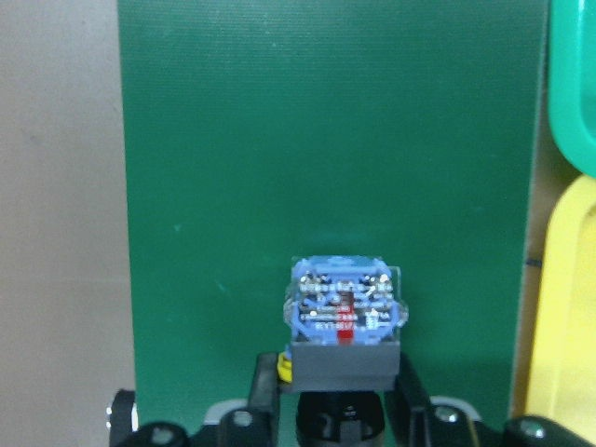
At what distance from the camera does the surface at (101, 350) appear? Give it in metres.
0.257 m
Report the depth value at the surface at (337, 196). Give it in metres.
0.172 m
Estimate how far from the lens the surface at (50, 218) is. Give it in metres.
0.245 m
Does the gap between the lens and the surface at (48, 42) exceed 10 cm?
yes
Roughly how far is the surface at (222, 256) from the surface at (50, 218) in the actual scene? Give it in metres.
0.131 m
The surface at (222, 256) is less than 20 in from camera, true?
yes
